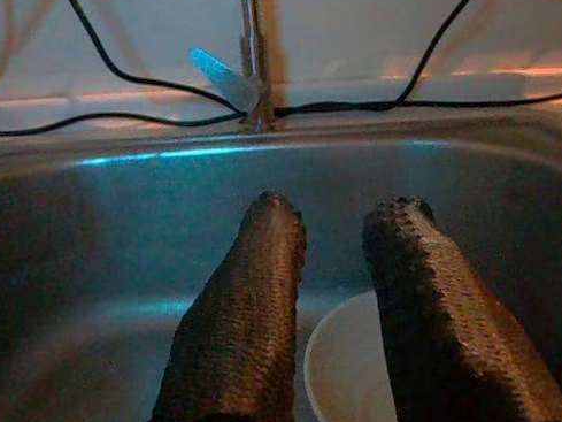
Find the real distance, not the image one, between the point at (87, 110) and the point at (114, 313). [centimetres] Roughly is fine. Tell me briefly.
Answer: The 3D distance between the point at (87, 110) and the point at (114, 313) comes to 22 cm.
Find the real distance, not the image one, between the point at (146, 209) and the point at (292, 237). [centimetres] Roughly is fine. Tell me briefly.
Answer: The 3D distance between the point at (146, 209) and the point at (292, 237) comes to 38 cm.
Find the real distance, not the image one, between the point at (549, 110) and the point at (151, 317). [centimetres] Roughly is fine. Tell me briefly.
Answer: The 3D distance between the point at (549, 110) and the point at (151, 317) comes to 44 cm.
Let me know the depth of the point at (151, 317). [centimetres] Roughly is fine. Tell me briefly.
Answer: The camera sees the point at (151, 317) at a depth of 46 cm.
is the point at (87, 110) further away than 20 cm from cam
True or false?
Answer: True
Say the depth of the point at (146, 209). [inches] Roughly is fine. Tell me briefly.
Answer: Seen from the camera, the point at (146, 209) lies at a depth of 17 in.
